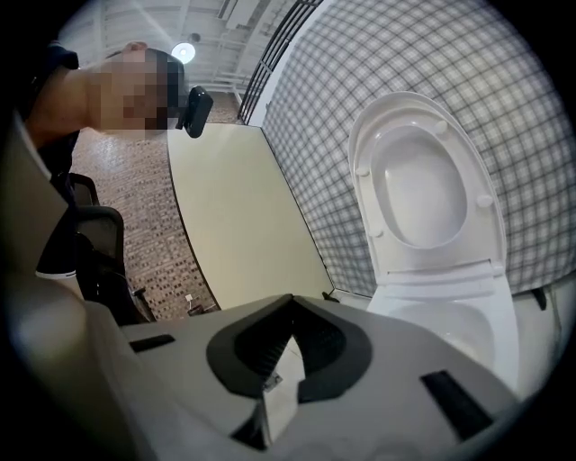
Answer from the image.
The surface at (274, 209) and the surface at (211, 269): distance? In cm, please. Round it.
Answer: 60 cm
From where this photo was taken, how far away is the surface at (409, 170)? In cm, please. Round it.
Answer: 29 cm
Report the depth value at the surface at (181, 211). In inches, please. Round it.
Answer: 26 in
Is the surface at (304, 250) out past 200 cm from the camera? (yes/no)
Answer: no
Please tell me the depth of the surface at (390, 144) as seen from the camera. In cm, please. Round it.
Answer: 30 cm
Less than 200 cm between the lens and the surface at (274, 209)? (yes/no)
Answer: yes
